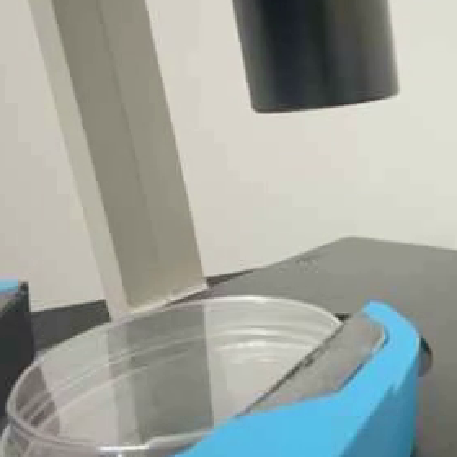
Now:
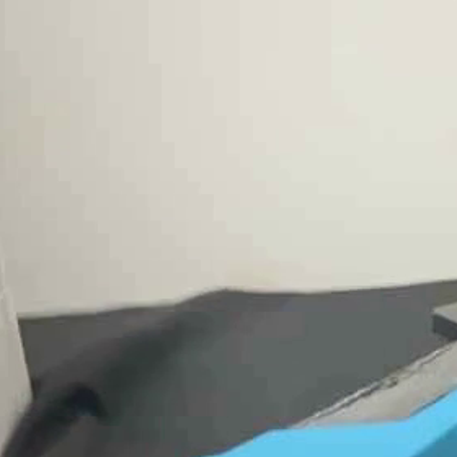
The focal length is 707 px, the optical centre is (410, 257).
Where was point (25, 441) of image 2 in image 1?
out of view
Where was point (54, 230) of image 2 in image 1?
out of view
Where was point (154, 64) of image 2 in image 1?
out of view
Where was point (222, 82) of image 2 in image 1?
out of view
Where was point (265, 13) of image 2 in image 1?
out of view
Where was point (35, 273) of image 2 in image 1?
out of view
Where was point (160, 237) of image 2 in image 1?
out of view
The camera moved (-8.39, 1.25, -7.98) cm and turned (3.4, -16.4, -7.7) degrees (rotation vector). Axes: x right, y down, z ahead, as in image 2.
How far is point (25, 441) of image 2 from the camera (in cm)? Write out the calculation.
In image 1: out of view, so can't triangulate
Depth ≈ 64.9 cm
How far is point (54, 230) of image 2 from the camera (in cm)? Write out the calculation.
In image 1: out of view, so can't triangulate
Depth ≈ 110.8 cm
